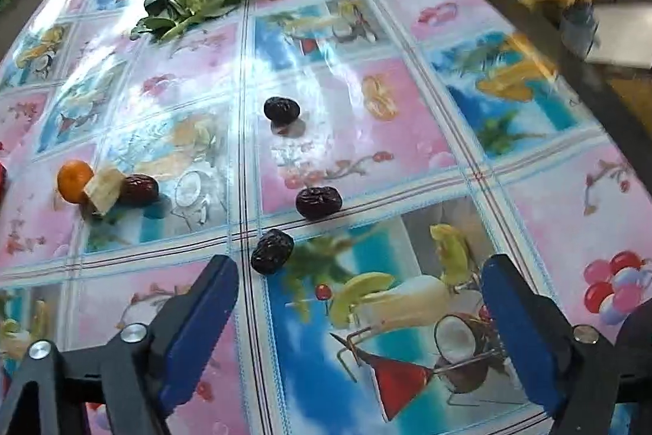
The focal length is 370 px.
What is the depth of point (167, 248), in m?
0.21
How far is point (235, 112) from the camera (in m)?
0.29
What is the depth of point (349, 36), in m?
0.33
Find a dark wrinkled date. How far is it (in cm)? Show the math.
Location: (272, 250)
Edges: (261, 274), (282, 231)
Size in the image = sqrt((282 - 261)^2 + (274 - 231)^2) = 48 px
Physical size: about 2.6 cm
Distance from the camera = focal length * physical size / size in the image = 370 * 2.6 / 48 = 20.0 cm
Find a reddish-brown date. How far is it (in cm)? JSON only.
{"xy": [141, 189], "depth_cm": 22.8}
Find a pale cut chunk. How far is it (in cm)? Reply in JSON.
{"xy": [103, 189], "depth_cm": 22.1}
